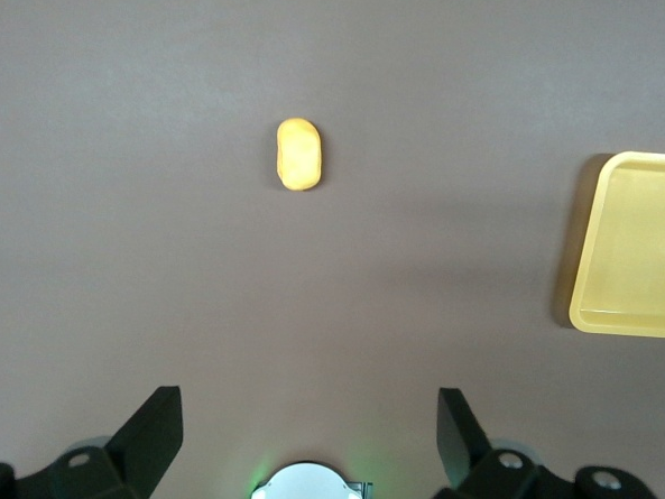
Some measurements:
> distance from pixel <162, 465> to the potato at <298, 154> in cm? Return JSON.
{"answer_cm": 45.9}
> What's the distance to the tray from the camera position in cm? Return JSON.
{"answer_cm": 62.2}
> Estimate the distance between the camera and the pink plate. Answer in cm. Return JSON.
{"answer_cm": null}
